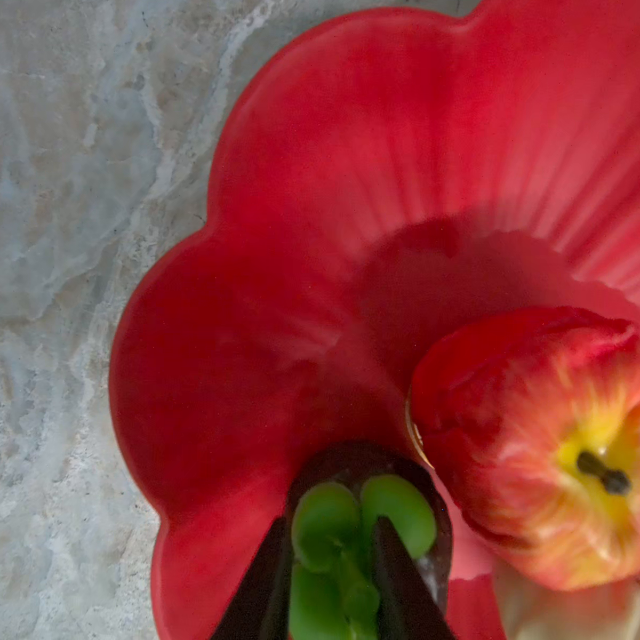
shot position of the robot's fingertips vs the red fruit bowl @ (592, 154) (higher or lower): lower
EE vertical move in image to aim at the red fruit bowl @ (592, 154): up
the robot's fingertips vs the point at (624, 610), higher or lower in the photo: higher
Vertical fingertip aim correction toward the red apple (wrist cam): up
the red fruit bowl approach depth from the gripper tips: 0.069 meters
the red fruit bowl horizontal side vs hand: right
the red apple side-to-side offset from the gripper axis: 0.050 meters right
